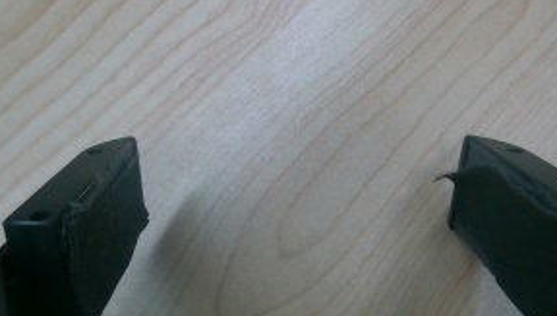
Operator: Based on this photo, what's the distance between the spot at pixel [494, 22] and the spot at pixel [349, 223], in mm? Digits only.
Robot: 77
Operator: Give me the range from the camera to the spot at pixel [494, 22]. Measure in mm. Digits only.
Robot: 128
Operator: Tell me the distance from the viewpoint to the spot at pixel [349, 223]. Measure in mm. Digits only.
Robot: 108
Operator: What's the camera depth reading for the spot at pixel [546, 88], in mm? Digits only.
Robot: 118
